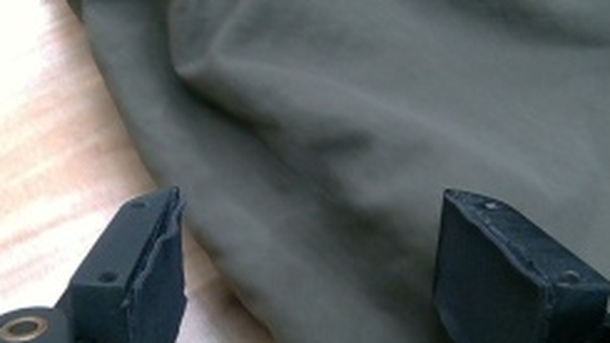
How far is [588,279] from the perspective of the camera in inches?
2.84

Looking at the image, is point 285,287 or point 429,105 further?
point 429,105

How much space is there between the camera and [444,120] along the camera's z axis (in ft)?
0.509

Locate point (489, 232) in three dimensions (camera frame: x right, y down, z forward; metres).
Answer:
(0.028, 0.010, 0.086)

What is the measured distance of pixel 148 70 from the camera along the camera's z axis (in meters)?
0.144

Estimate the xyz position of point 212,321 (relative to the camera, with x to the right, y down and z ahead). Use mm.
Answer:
(-20, 33, 116)

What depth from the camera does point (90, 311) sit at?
6.8 cm

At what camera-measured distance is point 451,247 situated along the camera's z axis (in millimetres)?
96

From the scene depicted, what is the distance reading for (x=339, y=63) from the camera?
0.519ft

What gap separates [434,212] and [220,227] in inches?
1.84

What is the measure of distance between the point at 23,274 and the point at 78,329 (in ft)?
0.228

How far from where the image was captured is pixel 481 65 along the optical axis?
0.572 feet

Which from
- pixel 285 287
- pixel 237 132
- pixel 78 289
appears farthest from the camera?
pixel 237 132

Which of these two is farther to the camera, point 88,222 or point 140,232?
point 88,222

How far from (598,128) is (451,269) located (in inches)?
4.18

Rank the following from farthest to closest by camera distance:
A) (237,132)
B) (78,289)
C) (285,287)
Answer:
(237,132), (285,287), (78,289)

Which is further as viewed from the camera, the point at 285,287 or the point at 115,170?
the point at 115,170

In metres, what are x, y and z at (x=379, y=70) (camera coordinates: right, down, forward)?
(0.021, -0.029, 0.161)

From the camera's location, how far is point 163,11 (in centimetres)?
14.9

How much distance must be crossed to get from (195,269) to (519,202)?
8.2 centimetres

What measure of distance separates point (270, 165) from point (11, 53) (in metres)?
0.087

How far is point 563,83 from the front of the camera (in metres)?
0.179

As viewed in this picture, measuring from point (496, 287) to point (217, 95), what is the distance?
82 mm
